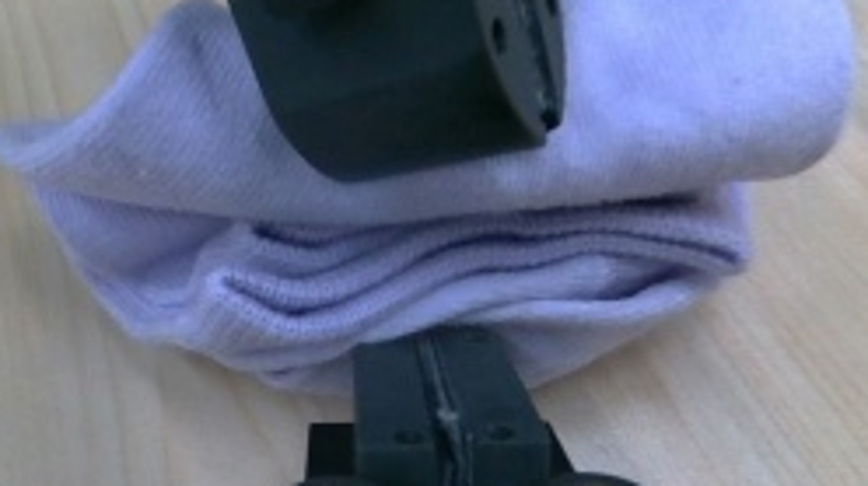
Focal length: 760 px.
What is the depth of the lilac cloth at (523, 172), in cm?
9.2
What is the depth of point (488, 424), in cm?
6.5
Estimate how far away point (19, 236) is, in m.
0.14
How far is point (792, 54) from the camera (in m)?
0.08
